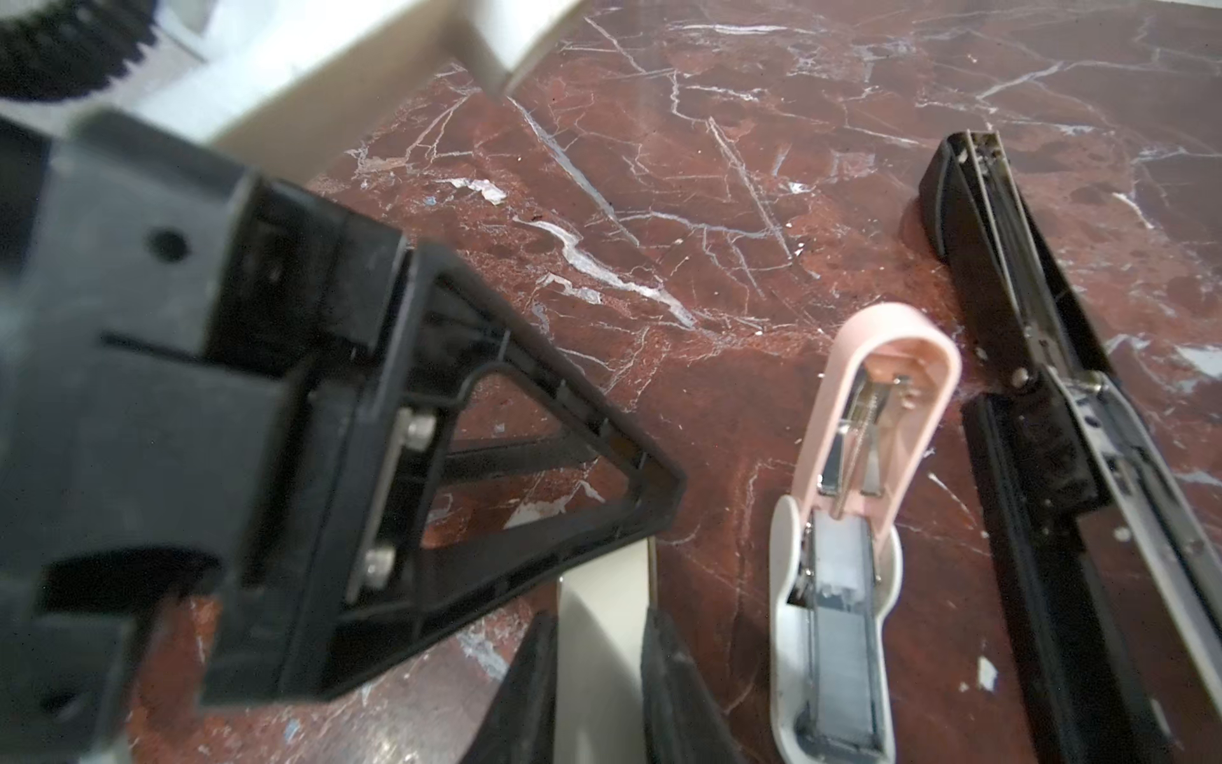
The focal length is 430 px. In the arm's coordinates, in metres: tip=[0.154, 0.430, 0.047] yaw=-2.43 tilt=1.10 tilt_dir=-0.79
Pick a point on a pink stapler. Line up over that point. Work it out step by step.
Pink stapler: at (893, 361)
Where the gripper would land: (591, 632)
Gap right in the picture ≈ 0.072 m
Gap up in the picture ≈ 0.045 m
Picture right, in the arm's axes = (cos(yaw), sin(yaw)) = (cos(-2.43), sin(-2.43)) = (-0.757, -0.653)
Picture up, in the arm's axes = (-sin(yaw), cos(yaw)) = (0.653, -0.757)
Move = gap right × picture right + gap up × picture up = 0.072 × (-0.757, -0.653) + 0.045 × (0.653, -0.757) = (-0.025, -0.081) m
New position = tip + move = (0.154, 0.430) + (-0.025, -0.081) = (0.129, 0.349) m
Distance to move = √((-0.025)² + (-0.081)²) = 0.085 m
Lined up before moving (within 0.02 m)? 0.085 ≥ 0.02, so no
